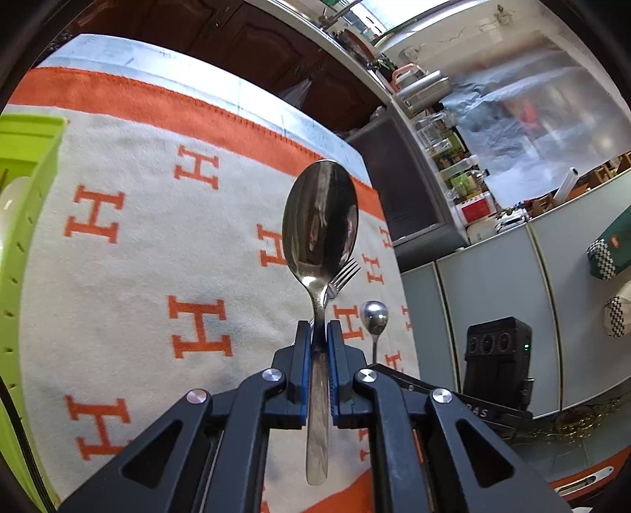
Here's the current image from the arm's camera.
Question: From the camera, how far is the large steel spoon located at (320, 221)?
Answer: 13.7cm

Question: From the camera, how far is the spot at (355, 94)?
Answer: 80.5cm

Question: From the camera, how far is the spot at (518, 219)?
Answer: 57.3cm

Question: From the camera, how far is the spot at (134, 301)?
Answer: 13.1cm

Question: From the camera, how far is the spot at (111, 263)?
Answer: 12.4cm

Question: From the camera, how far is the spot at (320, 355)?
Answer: 10.5cm

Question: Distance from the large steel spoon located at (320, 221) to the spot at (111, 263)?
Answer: 14.5cm

